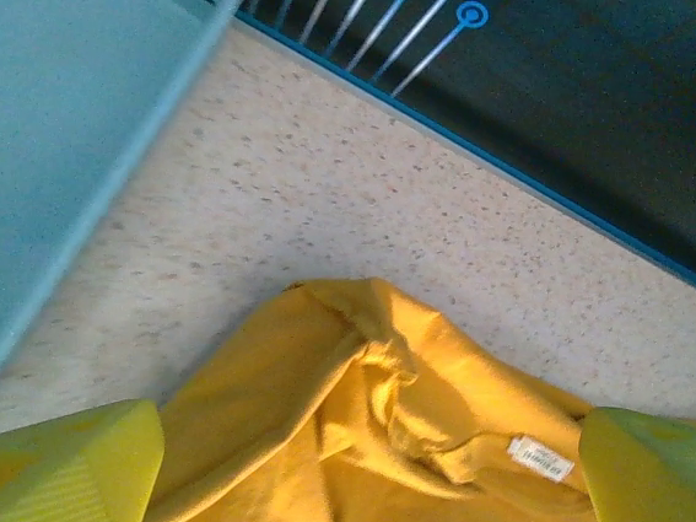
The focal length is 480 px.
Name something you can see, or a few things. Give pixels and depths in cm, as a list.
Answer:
- label [541, 456]: 31.1 cm

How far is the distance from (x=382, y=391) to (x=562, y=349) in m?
0.17

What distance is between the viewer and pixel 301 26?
0.30 m

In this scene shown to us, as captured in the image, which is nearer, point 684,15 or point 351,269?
point 684,15

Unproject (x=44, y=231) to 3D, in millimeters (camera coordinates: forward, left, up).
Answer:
(240, 150, 15)

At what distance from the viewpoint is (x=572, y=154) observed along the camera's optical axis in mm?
343

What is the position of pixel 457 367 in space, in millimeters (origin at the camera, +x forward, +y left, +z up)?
(295, -68, -66)

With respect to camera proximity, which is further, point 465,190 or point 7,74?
point 465,190

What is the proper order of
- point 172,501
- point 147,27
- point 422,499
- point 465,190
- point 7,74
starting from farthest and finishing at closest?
point 465,190, point 422,499, point 147,27, point 7,74, point 172,501

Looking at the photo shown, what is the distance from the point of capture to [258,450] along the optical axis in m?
0.23

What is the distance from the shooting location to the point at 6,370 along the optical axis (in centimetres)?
22.9

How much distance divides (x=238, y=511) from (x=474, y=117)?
28.9 cm

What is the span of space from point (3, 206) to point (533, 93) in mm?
304

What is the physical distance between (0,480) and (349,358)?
0.19 metres

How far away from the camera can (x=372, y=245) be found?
0.31 m

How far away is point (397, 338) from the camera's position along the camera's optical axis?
26.0 cm

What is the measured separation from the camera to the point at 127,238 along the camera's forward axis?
25.6 cm

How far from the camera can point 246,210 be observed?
0.28 metres
